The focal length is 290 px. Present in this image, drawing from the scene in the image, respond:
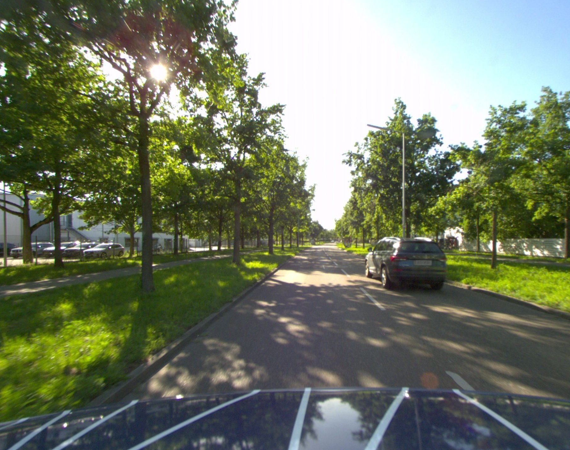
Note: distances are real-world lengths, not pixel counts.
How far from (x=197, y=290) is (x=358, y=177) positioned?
22.2 m

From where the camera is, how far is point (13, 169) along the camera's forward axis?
37.9ft

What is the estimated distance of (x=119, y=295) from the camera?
8.28 meters

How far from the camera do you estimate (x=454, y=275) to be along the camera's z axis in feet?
21.1

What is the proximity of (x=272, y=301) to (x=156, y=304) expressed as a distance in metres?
2.93

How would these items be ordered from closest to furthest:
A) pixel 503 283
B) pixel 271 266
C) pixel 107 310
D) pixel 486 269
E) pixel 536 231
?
pixel 107 310
pixel 503 283
pixel 486 269
pixel 271 266
pixel 536 231

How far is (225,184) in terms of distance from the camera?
18.3 meters

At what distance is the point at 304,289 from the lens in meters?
9.87

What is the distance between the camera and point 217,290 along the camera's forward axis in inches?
347

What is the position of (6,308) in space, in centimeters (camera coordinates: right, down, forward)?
(-635, 194, 708)

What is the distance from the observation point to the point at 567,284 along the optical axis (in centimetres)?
814

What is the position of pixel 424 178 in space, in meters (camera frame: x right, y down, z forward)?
(10.33, -3.37, 20.71)

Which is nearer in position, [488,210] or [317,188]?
[488,210]

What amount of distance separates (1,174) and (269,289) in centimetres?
1020

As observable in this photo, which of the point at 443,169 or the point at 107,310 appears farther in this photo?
the point at 443,169

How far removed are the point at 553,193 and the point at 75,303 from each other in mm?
24634

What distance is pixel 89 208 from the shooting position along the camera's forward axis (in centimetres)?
2127

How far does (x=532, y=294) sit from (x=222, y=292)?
28.0 feet

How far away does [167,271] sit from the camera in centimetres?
1431

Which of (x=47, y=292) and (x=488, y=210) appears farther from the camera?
(x=488, y=210)

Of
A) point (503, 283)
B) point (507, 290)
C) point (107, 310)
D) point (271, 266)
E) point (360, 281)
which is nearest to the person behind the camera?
point (107, 310)

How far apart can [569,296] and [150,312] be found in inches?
409

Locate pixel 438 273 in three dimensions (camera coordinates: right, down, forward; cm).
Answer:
(366, 116, 651)
